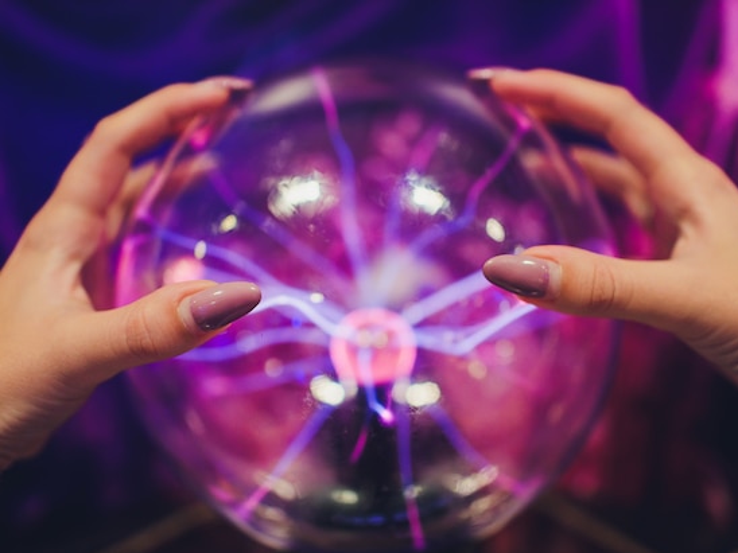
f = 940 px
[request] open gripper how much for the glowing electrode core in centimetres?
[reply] I'd estimate 2.9 cm.
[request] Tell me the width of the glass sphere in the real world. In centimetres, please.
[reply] 17.5 cm or so.
